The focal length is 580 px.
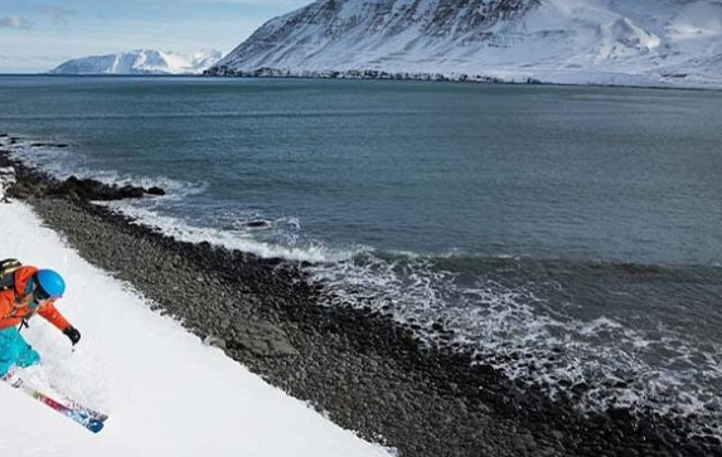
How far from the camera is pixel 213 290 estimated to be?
21.5m

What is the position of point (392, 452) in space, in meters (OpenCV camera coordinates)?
(0.69, 4.96, 12.78)

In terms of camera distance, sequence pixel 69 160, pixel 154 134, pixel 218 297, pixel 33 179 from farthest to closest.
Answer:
pixel 154 134, pixel 69 160, pixel 33 179, pixel 218 297

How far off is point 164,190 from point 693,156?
49526mm

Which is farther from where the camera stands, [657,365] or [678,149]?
[678,149]

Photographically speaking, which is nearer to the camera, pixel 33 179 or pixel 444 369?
pixel 444 369

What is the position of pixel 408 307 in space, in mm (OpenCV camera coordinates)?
(1727, 2908, 21373)

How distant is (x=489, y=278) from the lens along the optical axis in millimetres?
24889

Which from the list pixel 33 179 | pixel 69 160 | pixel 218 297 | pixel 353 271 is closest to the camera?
pixel 218 297

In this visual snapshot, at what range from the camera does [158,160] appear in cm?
5073

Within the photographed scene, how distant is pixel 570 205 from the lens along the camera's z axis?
37.5 metres

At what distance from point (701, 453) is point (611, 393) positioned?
105 inches

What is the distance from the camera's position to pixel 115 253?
23643mm

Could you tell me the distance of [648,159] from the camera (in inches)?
2247

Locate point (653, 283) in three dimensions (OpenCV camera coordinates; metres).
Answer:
(11.97, 2.31, 24.71)

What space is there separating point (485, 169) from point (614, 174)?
397 inches

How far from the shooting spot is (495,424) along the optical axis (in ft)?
48.1

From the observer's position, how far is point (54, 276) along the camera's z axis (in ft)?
28.3

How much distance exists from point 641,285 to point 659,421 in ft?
34.3

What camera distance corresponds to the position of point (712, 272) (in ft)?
85.5

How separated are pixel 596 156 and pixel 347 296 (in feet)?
143

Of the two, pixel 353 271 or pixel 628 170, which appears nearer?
pixel 353 271

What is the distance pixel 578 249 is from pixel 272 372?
18472 mm
